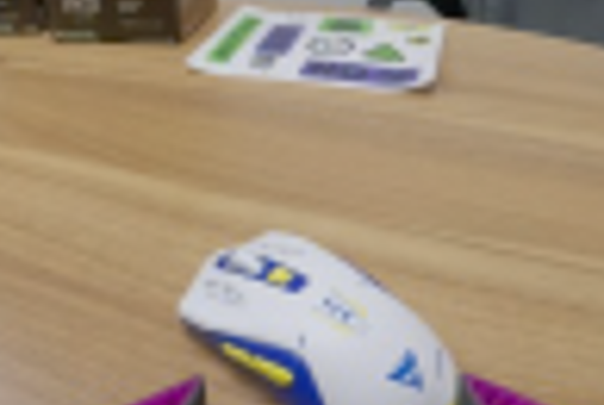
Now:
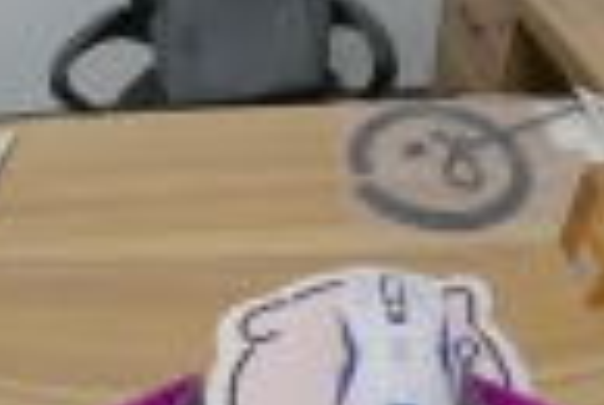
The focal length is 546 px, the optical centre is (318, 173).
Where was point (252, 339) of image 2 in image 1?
out of view
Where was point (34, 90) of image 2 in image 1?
hidden
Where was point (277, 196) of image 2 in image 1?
out of view
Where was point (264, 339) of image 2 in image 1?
out of view
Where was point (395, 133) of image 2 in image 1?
out of view
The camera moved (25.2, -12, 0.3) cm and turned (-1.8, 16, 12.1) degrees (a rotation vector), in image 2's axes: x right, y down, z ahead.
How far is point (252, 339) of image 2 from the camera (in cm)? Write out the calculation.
Match in image 1: out of view, so can't triangulate
Depth by eye ≈ 32.0 cm
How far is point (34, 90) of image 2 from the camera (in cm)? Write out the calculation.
Match in image 1: hidden, so can't triangulate
Depth by eye ≈ 174.5 cm
